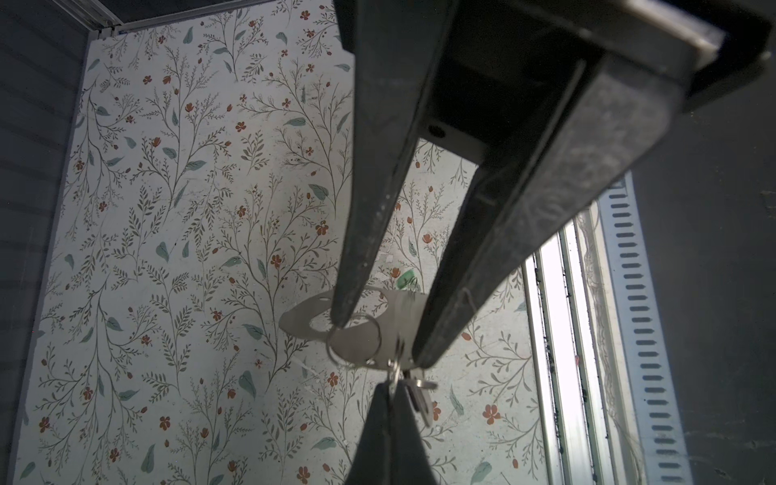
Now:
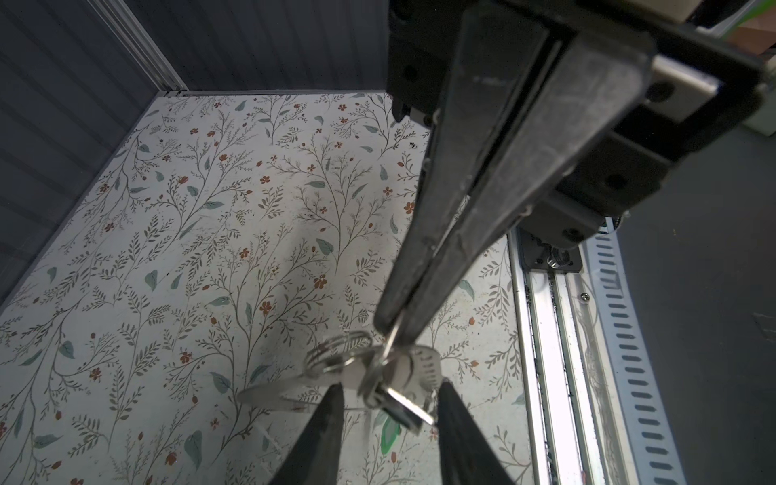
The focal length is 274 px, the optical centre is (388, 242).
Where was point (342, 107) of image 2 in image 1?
[305, 15]
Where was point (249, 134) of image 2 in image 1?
[208, 72]
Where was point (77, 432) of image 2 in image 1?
[150, 385]
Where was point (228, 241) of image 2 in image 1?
[222, 201]
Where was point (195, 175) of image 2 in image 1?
[166, 134]
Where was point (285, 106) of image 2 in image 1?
[239, 26]
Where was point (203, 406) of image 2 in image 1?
[245, 352]
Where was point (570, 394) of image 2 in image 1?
[568, 295]
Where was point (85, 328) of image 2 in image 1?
[121, 304]
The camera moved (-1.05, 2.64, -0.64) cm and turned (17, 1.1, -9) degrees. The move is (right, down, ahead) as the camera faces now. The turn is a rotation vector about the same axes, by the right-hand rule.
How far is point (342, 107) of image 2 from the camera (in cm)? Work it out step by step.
Match in image 1: (305, 15)
Lens distortion: small, but non-square pixels can throw off triangulation
Depth ~ 52.4 cm
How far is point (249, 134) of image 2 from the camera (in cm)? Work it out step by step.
Match in image 1: (208, 72)
Lens distortion: small, but non-square pixels can throw off triangulation
Depth ~ 51.4 cm
